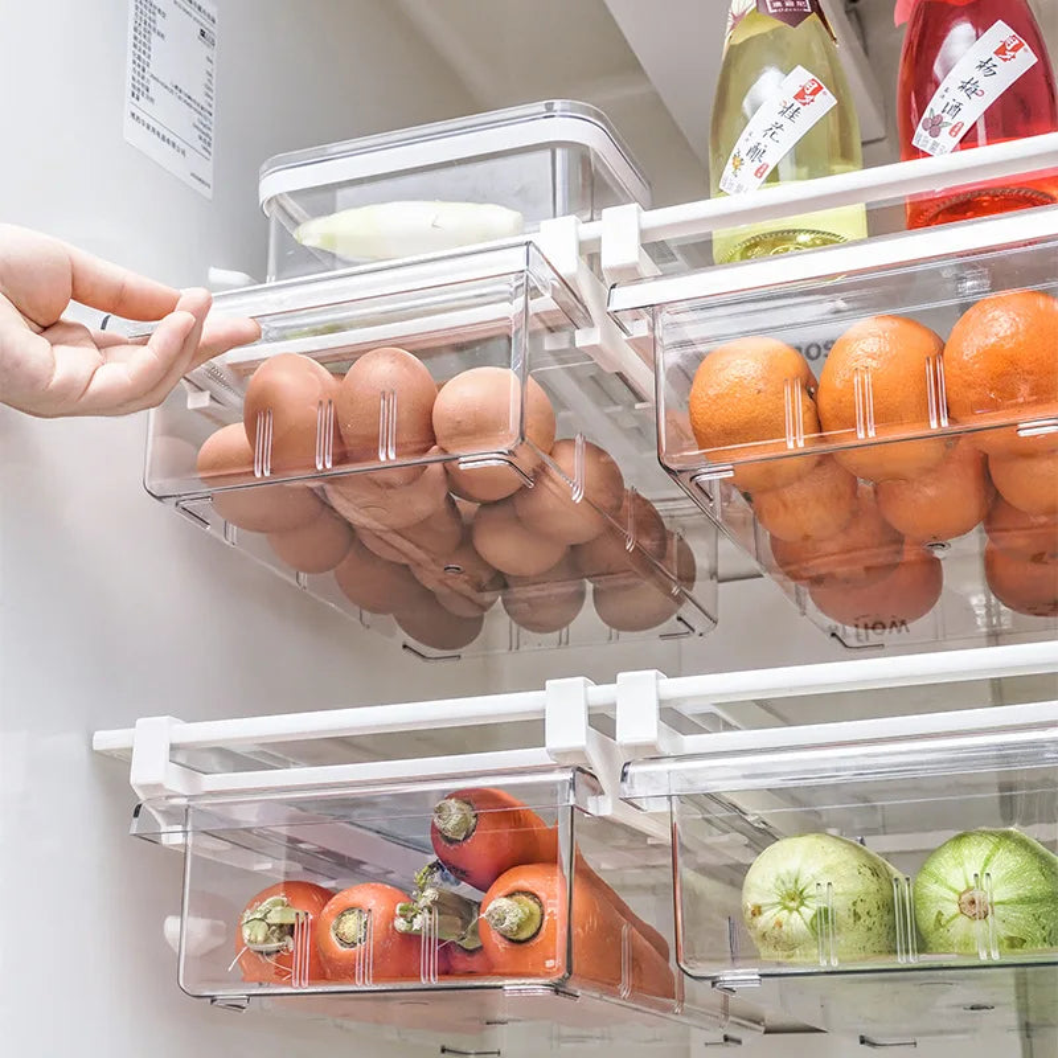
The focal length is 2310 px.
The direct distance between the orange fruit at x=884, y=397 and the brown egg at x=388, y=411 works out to 22.9 centimeters.
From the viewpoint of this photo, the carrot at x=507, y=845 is 104.2 centimeters away.
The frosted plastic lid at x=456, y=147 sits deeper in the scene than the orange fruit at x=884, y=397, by 16.3 centimeters.
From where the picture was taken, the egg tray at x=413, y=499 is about 110.4 centimeters away.
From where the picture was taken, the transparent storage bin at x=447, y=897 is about 104.7 centimeters away.
